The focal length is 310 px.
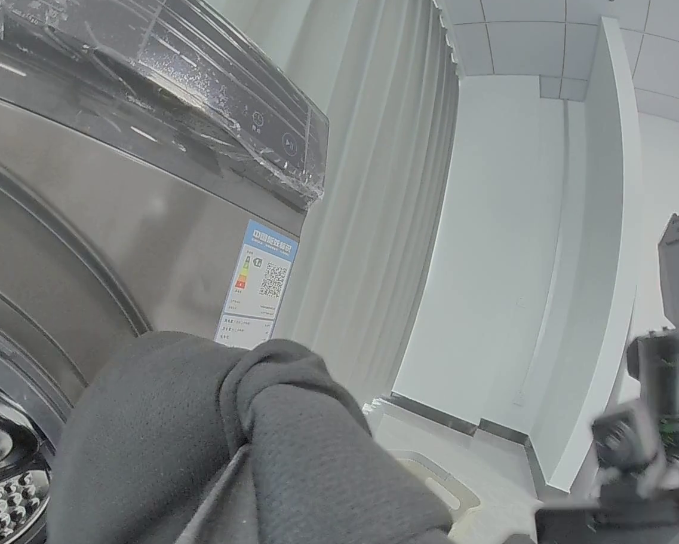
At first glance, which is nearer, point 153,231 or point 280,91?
point 153,231

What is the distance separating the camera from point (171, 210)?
0.16 metres

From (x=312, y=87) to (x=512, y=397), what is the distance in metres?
2.40

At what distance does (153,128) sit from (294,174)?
11.5 centimetres

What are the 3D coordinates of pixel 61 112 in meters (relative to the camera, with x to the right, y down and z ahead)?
(-0.123, -0.076, 0.096)

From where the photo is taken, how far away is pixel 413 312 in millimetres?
2355

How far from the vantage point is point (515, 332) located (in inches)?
87.02

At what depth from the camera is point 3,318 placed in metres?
0.09

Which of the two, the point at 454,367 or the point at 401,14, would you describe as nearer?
the point at 401,14

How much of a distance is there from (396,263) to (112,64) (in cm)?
171.2

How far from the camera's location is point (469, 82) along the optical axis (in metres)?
2.54

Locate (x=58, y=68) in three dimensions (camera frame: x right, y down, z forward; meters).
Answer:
(-0.120, -0.096, 0.087)

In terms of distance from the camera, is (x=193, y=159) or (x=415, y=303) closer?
(x=193, y=159)

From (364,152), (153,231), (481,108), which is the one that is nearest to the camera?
(153,231)

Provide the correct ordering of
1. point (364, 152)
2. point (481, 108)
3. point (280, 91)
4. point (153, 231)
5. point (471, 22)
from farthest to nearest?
point (481, 108) → point (471, 22) → point (364, 152) → point (280, 91) → point (153, 231)

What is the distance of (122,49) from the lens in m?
0.11

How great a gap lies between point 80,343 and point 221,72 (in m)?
0.19

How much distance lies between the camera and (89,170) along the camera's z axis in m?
0.12

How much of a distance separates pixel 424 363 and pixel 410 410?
15.19 inches

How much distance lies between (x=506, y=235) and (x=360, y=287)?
1.53 meters

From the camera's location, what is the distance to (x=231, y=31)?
0.569 feet

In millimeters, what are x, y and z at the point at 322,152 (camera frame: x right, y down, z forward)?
(-13, -108, 273)

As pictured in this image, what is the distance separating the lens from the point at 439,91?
2006 millimetres
